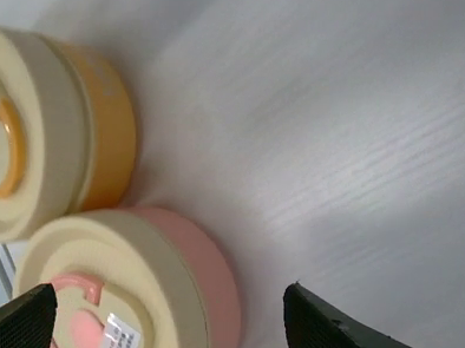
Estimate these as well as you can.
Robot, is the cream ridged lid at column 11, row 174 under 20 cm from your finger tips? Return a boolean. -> true
